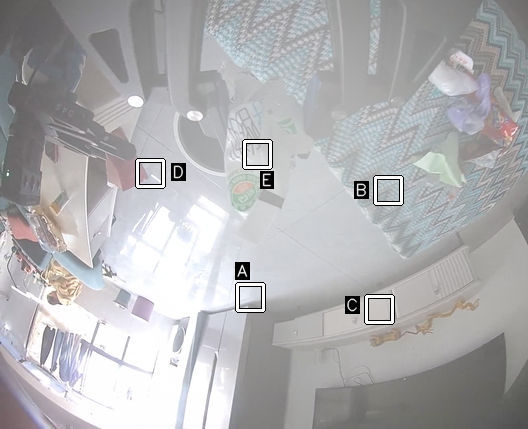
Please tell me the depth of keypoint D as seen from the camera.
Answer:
roughly 89.4 cm
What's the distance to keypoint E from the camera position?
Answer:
roughly 8.7 cm
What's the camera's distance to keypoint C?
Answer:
roughly 112.5 cm
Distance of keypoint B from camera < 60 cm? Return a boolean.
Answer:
true
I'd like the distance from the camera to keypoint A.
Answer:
roughly 171.5 cm
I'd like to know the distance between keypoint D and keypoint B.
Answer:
roughly 100.9 cm
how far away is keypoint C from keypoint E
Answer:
roughly 149.9 cm
